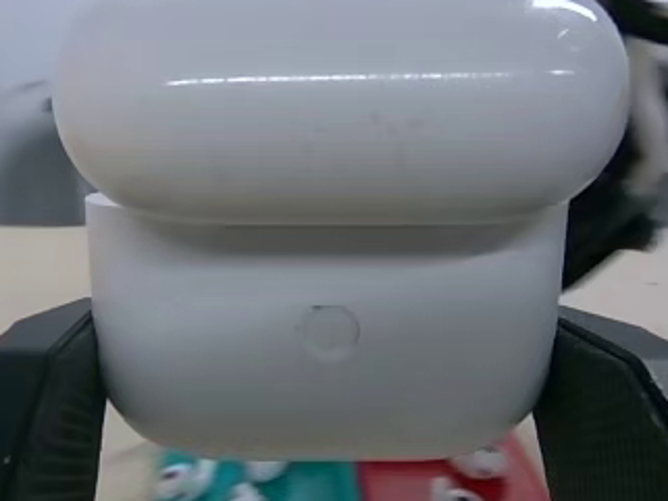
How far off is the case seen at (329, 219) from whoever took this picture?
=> ~8.0 centimeters.
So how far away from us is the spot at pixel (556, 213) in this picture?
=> ~8.7 centimeters.
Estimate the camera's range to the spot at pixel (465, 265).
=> ~8.3 centimeters.
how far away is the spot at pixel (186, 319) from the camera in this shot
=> ~8.3 centimeters.
